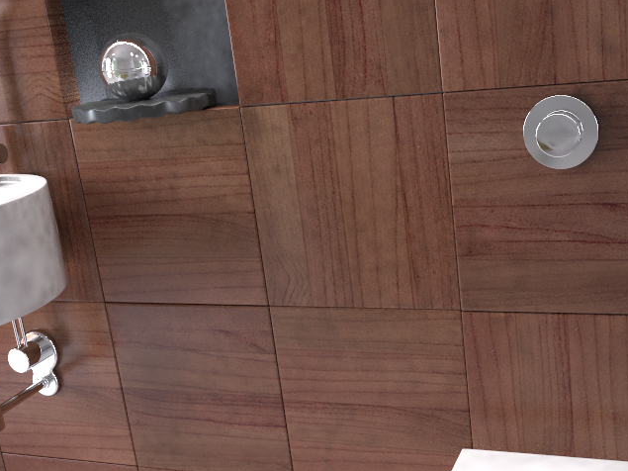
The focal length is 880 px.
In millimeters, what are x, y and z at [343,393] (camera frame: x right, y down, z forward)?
(48, 251, 1394)

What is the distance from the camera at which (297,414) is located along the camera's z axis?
144cm

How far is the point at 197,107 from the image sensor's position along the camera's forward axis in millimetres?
1327

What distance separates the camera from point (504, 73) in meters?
1.15

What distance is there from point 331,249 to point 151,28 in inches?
19.5

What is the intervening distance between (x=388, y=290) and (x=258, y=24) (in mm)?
433

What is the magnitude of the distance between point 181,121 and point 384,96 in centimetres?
33

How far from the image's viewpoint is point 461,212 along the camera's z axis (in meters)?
1.23

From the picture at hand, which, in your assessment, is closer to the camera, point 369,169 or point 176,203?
point 369,169

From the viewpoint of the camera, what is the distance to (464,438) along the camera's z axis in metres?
1.33

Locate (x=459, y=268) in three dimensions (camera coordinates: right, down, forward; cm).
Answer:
(21, 5, 125)

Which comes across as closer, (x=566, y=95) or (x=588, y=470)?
(x=566, y=95)

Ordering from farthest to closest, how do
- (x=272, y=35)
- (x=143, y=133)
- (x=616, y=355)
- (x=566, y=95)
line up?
1. (x=143, y=133)
2. (x=272, y=35)
3. (x=616, y=355)
4. (x=566, y=95)

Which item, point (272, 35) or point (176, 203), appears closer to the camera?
point (272, 35)

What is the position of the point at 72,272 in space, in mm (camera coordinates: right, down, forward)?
(-416, 64, 1543)

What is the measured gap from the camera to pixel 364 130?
4.12ft

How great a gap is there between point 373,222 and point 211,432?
1.65ft

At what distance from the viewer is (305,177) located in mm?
1313

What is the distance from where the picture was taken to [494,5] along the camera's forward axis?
1129 mm

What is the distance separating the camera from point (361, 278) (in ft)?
4.34

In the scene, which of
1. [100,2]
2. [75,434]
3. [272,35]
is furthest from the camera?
[75,434]

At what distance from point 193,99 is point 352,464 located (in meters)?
0.63

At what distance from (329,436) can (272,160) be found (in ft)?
1.51
